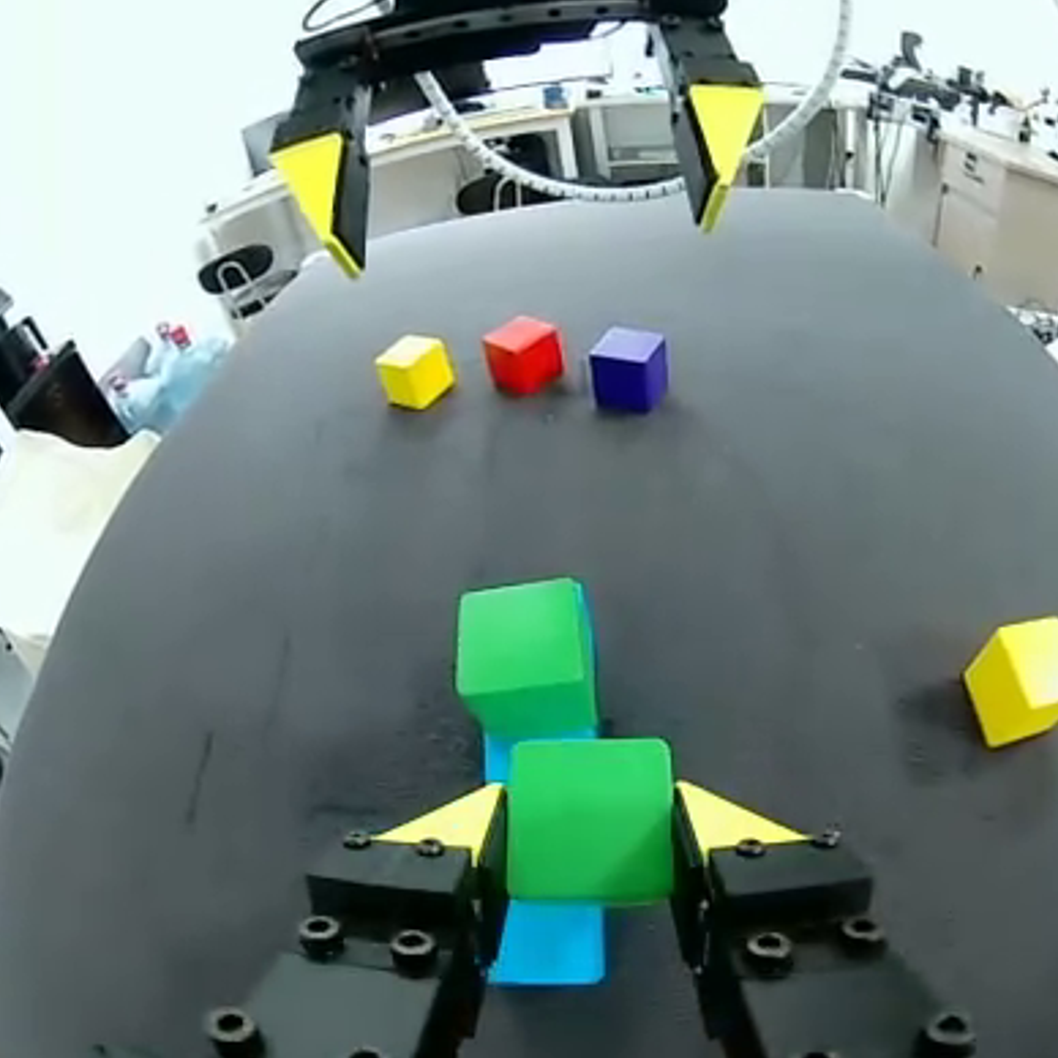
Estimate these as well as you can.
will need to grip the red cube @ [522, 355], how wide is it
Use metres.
Around 0.042 m, I'd say.

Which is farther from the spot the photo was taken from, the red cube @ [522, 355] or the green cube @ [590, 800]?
The red cube lies farther out.

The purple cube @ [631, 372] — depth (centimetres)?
The purple cube @ [631, 372] sits about 26.8 cm away.

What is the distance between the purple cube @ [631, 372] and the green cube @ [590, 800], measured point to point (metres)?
Roughly 0.220 m.

